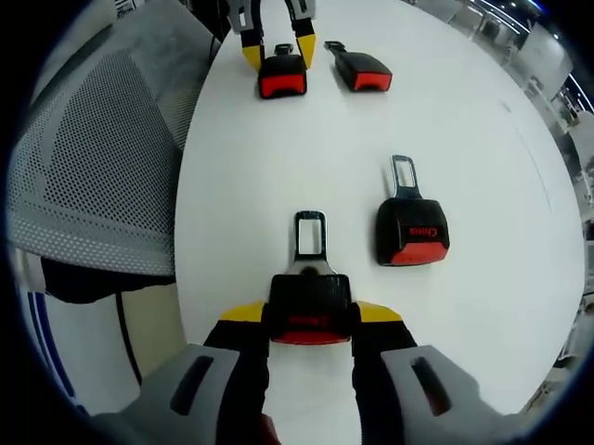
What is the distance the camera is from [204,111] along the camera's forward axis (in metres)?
0.185

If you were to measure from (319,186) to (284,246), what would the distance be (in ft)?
0.177

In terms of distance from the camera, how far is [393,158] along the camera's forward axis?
0.508 feet

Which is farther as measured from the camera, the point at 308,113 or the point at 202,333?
the point at 308,113

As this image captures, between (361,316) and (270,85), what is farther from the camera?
(270,85)

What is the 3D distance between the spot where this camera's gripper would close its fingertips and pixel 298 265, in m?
0.033

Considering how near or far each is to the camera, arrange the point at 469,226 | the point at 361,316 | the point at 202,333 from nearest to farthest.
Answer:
1. the point at 361,316
2. the point at 202,333
3. the point at 469,226

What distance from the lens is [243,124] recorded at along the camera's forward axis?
17.5cm

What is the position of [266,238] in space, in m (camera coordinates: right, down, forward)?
(-0.025, 0.013, 0.141)

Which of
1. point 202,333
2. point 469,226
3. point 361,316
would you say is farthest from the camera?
point 469,226

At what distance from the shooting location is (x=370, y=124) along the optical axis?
0.174m

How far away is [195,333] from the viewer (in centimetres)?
11.8

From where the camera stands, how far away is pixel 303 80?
164 millimetres

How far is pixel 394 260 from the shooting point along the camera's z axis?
0.118 metres

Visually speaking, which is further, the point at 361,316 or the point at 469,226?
the point at 469,226

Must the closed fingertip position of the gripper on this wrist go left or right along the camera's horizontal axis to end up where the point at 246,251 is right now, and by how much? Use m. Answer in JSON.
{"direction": "left", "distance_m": 0.044}

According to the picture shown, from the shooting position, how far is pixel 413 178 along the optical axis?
14.8cm

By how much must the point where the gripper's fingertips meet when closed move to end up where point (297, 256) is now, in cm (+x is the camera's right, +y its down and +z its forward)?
(-0.7, -3.8, 0.9)

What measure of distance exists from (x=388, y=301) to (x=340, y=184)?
98 mm

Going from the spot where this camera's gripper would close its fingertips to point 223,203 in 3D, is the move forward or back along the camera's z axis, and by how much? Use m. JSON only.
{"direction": "forward", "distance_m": 0.024}

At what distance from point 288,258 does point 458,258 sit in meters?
0.152

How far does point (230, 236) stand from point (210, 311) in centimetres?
6.1

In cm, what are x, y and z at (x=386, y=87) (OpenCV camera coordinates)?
(9.8, -15.5, 17.4)

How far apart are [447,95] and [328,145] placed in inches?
10.57

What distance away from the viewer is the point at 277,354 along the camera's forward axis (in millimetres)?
116

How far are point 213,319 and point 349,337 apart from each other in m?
0.097

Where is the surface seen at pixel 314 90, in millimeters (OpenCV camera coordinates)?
(14, -151, 191)
